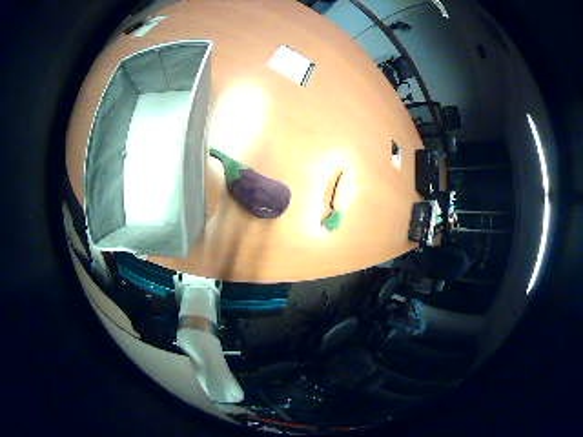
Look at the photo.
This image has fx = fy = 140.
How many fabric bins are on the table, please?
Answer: Just one
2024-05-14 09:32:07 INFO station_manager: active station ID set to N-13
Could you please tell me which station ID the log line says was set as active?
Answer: The active station ID was set to N-13.
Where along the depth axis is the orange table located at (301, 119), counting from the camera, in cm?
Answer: roughly 40.0 cm
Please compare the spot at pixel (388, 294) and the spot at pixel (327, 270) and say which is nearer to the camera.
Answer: the spot at pixel (327, 270)
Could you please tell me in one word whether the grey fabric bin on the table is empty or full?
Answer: Empty
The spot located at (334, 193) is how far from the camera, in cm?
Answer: roughly 45.3 cm
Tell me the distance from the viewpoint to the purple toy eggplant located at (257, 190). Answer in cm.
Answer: roughly 25.2 cm
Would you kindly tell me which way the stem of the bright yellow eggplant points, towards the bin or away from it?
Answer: The eggplant is actually purple rather than bright yellow, and its stem points towards the bin.
